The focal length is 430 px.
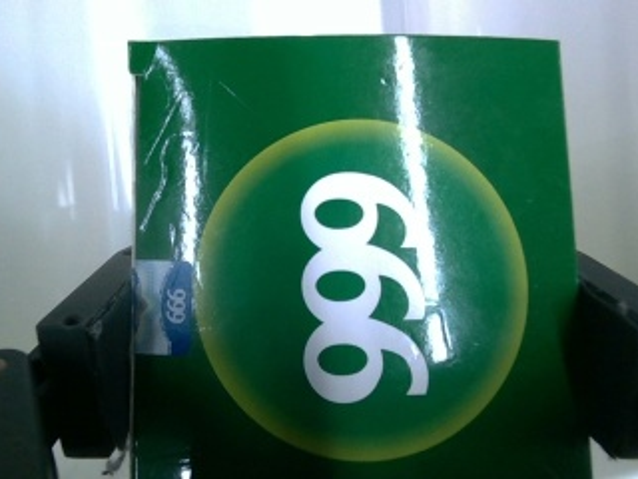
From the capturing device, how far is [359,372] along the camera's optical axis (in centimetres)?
7.6

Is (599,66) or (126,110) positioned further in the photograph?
(599,66)

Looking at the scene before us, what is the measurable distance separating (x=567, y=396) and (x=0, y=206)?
22.1 centimetres

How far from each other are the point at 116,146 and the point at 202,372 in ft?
0.516

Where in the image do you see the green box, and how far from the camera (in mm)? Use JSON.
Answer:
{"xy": [349, 260], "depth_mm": 77}

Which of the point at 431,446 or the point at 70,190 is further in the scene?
the point at 70,190

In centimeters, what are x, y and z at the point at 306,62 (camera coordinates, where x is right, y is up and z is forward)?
(-0.2, 3.2, 7.8)

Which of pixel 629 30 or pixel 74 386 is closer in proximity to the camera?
pixel 74 386

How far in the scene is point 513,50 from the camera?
0.080 metres

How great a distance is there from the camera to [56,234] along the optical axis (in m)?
0.194

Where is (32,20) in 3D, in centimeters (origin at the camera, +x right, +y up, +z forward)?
(-12.9, 9.8, 19.0)

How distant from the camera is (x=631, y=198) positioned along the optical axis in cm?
25.6

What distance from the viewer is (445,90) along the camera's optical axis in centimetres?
7.9

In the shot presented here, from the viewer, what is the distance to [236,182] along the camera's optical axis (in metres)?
0.077

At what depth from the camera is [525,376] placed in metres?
0.077

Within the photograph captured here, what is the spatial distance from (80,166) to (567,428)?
0.204 meters

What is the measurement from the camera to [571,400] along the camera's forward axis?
0.078 metres

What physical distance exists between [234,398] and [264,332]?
0.012 m
